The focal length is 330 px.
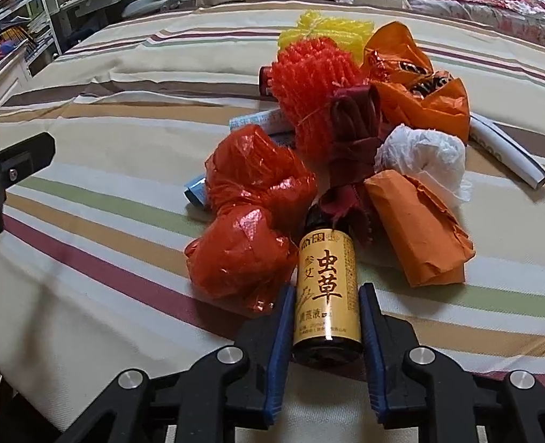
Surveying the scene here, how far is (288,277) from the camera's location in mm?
130

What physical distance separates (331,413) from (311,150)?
125 millimetres

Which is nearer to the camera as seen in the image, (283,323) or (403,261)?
(283,323)

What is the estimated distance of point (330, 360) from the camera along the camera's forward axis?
10.4 cm

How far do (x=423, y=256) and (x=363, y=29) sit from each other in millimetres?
188

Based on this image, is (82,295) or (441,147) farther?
(82,295)

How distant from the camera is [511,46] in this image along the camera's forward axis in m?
0.280

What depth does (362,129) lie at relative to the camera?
13.6 centimetres

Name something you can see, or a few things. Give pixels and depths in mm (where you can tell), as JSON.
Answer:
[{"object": "white tissue wad", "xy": [421, 154], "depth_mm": 138}, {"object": "yellow label", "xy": [327, 294], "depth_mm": 103}, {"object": "red foam net", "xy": [311, 91]}, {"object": "striped tablecloth", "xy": [113, 124], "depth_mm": 248}, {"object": "yellow foam net", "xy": [323, 26]}]

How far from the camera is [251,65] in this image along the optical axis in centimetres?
27.8

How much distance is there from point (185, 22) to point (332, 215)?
41.9 cm

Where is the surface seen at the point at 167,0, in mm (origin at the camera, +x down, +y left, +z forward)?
(-1405, 752, 1729)

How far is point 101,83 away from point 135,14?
6.645 feet

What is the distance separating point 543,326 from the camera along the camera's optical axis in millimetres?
107

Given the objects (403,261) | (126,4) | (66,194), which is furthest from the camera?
(126,4)

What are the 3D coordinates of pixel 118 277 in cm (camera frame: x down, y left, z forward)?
(2.9, 8.1, 15.7)

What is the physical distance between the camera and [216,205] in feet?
0.474

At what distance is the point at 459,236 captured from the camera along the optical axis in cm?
12.5
